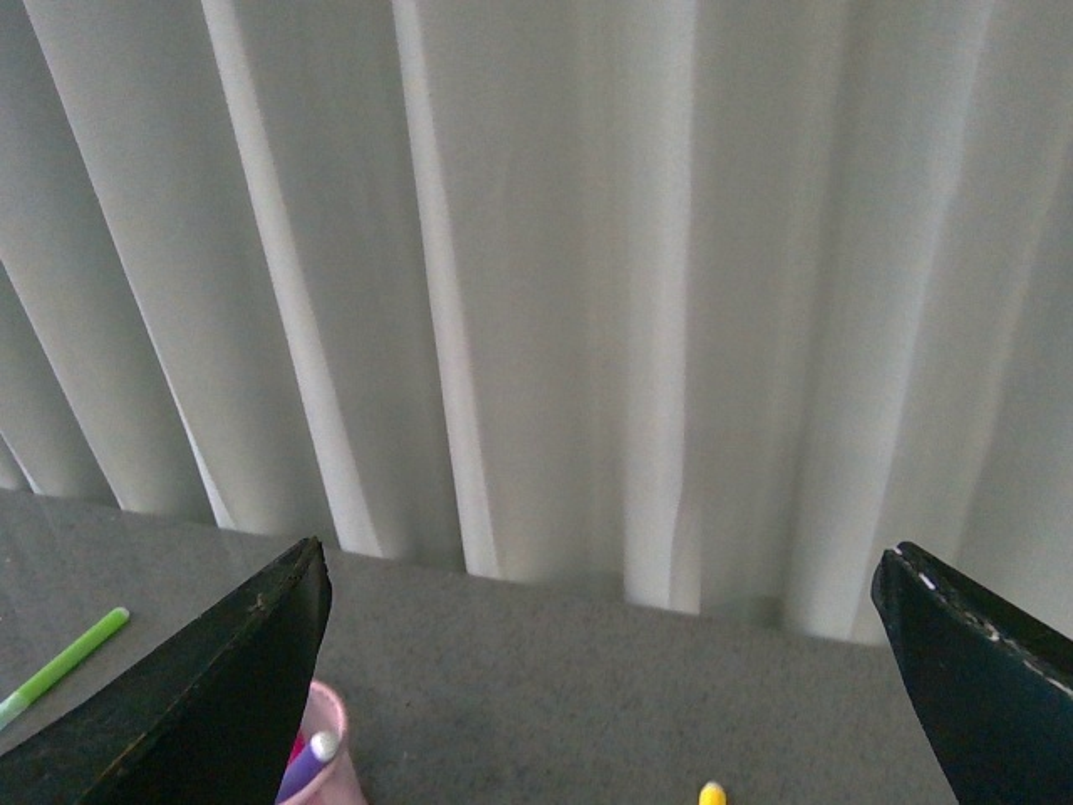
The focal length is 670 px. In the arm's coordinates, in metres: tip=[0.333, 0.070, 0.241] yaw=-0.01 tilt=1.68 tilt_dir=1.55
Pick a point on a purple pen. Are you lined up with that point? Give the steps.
Purple pen: at (322, 747)
Spot straight below the gripper: below the picture
Error right in the picture ≈ -0.146 m
Error up in the picture ≈ 0.169 m
Picture right, in the arm's axes = (cos(yaw), sin(yaw)) = (cos(-0.01), sin(-0.01)) = (1.000, -0.010)
Picture up, in the arm's axes = (-sin(yaw), cos(yaw)) = (0.010, 1.000)
Move = error right × picture right + error up × picture up = -0.146 × (1.000, -0.010) + 0.169 × (0.010, 1.000) = (-0.144, 0.170) m
New position = tip + move = (0.333, 0.070) + (-0.144, 0.170) = (0.189, 0.240) m
Distance to move = √((-0.144)² + 0.170²) = 0.223 m
Lined up (within 0.02 m)? 0.223 ≥ 0.02, so no
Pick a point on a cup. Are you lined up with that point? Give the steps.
Cup: at (341, 775)
Spot straight below the gripper: below the picture
Error right in the picture ≈ -0.146 m
Error up in the picture ≈ 0.178 m
Picture right, in the arm's axes = (cos(yaw), sin(yaw)) = (cos(-0.01), sin(-0.01)) = (1.000, -0.010)
Picture up, in the arm's axes = (-sin(yaw), cos(yaw)) = (0.010, 1.000)
Move = error right × picture right + error up × picture up = -0.146 × (1.000, -0.010) + 0.178 × (0.010, 1.000) = (-0.144, 0.179) m
New position = tip + move = (0.333, 0.070) + (-0.144, 0.179) = (0.189, 0.249) m
Distance to move = √((-0.144)² + 0.179²) = 0.230 m
Lined up (within 0.02 m)? 0.230 ≥ 0.02, so no
